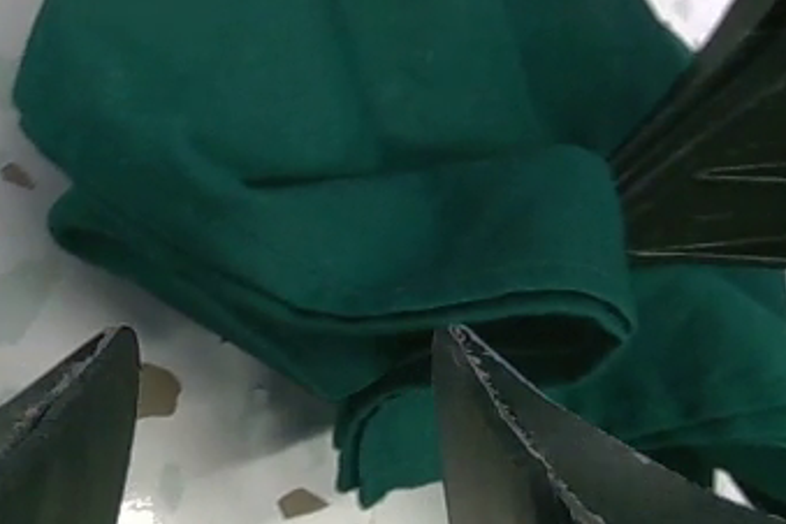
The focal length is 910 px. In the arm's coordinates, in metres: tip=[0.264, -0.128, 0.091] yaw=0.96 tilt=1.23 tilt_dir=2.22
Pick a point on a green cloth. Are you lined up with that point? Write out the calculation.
Green cloth: pixel (339, 63)
Spot straight below the gripper: (53, 366)
Offset right in the picture ≈ 0.036 m
Offset up in the picture ≈ 0.068 m
Picture right, in the arm's axes = (cos(yaw), sin(yaw)) = (cos(0.96), sin(0.96)) = (0.574, 0.819)
Picture up, in the arm's axes = (-sin(yaw), cos(yaw)) = (-0.819, 0.574)
Move = offset right × picture right + offset up × picture up = 0.036 × (0.574, 0.819) + 0.068 × (-0.819, 0.574) = (-0.035, 0.069) m
Target = tip + move = (0.264, -0.128) + (-0.035, 0.069) = (0.229, -0.059) m
Distance to move = √((-0.035)² + 0.069²) = 0.077 m
Lined up (within 0.02 m)? 0.077 ≥ 0.02, so no
